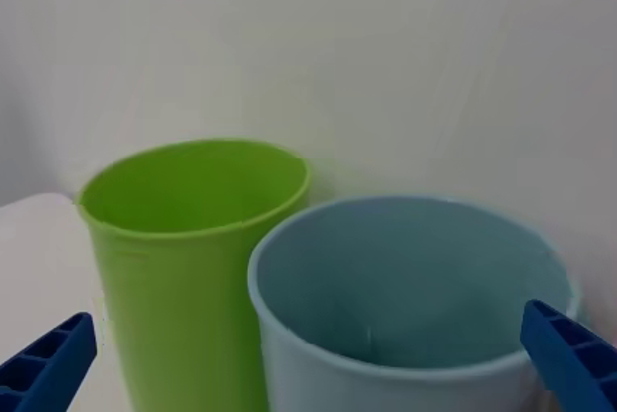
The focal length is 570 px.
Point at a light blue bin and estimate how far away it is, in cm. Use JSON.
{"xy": [406, 411], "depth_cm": 23.1}
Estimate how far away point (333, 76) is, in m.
0.430
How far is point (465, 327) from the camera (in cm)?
36.4
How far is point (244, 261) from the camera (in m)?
0.352
